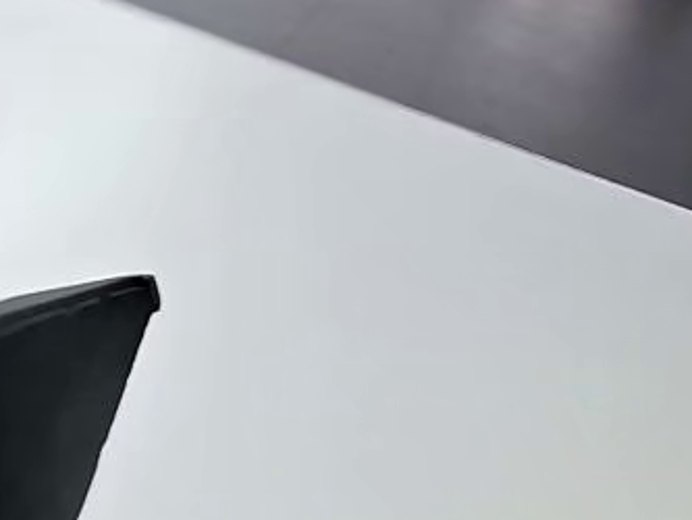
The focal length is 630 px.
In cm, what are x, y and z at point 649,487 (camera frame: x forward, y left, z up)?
(23.6, -12.0, -9.1)

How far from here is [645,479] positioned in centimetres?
23.8

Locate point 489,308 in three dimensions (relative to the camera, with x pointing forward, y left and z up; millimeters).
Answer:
(296, -68, -24)

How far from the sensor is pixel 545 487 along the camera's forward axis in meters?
0.23

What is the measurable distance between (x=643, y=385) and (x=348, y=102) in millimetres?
249

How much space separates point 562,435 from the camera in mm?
247

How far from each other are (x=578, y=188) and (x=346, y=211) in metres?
0.17

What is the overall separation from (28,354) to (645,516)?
0.23 m

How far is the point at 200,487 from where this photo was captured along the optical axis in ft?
0.68

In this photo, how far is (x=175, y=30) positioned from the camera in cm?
42.7

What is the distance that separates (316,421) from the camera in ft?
0.76

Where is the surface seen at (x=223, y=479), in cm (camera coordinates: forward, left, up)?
(20.9, 3.7, -6.9)

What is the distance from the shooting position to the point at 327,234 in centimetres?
31.1

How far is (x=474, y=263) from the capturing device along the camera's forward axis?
0.32 meters

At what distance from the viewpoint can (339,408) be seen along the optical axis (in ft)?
0.78
